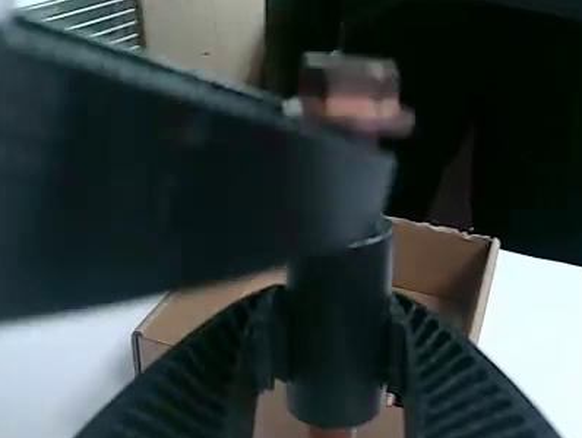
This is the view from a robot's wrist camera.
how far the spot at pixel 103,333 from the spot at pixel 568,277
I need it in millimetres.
305
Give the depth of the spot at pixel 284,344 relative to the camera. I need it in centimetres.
13.3
